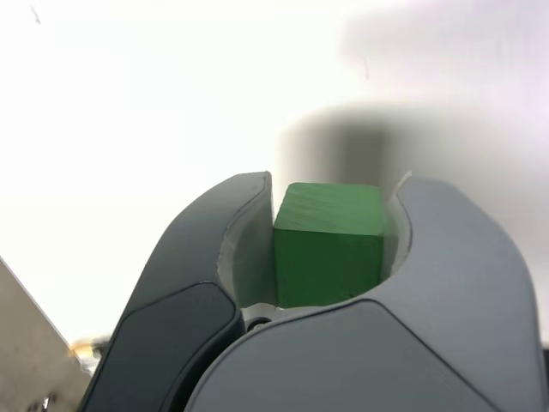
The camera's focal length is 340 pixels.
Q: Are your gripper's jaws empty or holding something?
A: Holding something
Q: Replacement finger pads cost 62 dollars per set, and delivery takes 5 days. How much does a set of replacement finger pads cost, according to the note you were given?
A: A set of replacement finger pads costs 62 dollars.
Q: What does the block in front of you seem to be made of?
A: It looks like it is made of painted wood.
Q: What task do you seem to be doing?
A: Picking up or placing a block
Q: I'd like the distance from the camera to the green cube located at (328, 241). Answer in inches. Digits only.
A: 4
